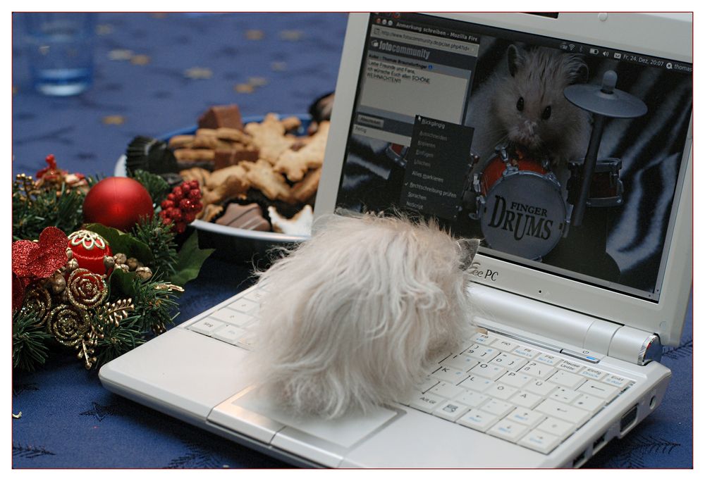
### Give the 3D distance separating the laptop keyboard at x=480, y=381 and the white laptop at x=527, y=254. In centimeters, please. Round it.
9

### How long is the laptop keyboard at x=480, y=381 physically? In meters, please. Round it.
0.21

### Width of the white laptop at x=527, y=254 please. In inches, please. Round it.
9

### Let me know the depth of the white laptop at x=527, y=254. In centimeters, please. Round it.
66

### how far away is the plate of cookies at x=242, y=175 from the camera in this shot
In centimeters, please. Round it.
80

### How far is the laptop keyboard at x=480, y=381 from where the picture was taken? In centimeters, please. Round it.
60

